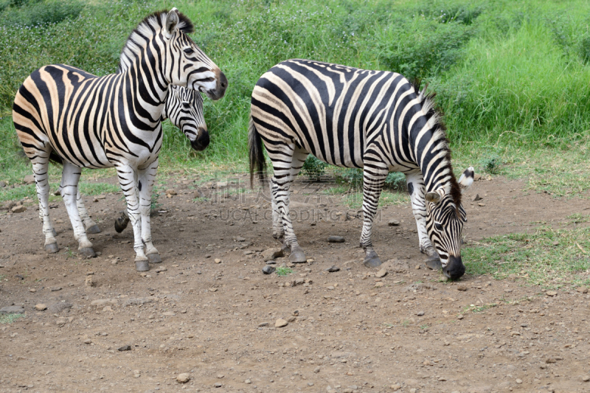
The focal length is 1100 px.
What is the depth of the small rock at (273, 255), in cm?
1250.0
